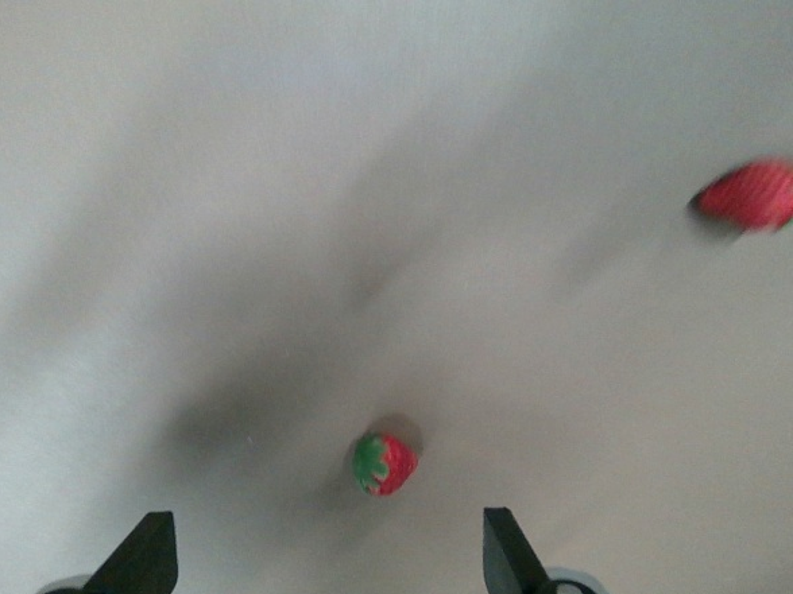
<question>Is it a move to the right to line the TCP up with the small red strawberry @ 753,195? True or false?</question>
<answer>True.</answer>
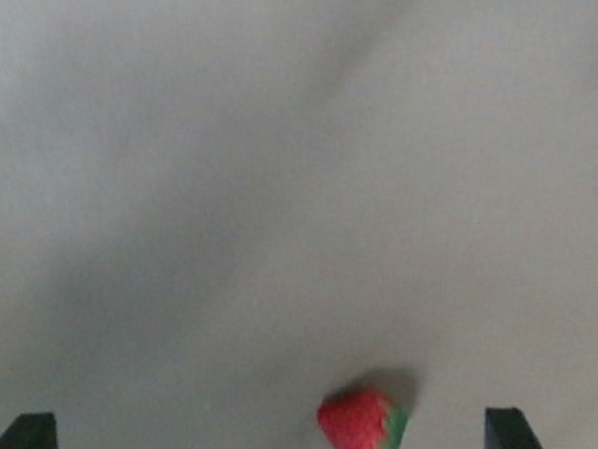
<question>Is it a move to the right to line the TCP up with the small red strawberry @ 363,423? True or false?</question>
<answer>True.</answer>
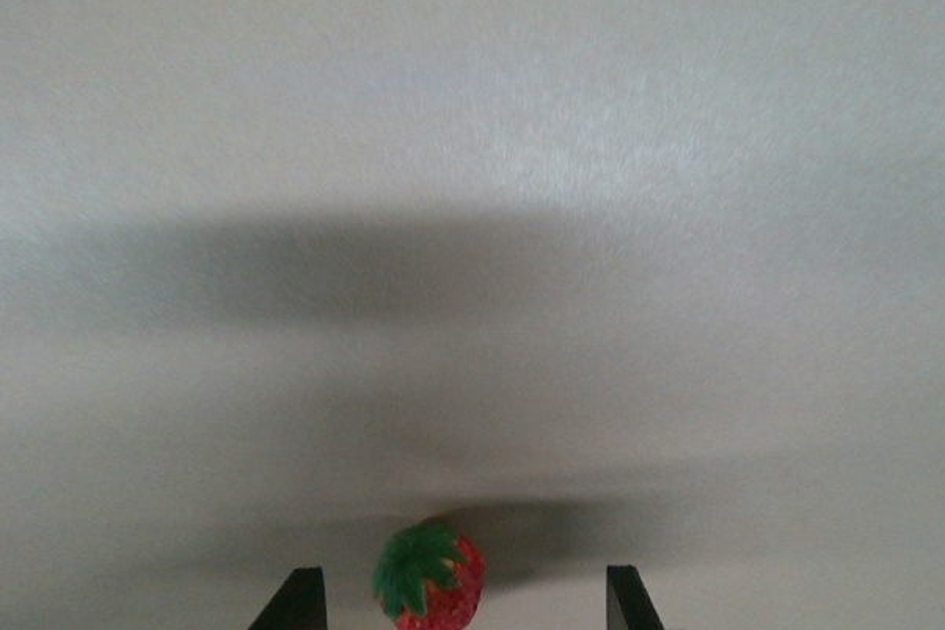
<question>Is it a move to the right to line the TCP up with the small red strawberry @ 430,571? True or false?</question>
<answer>False.</answer>
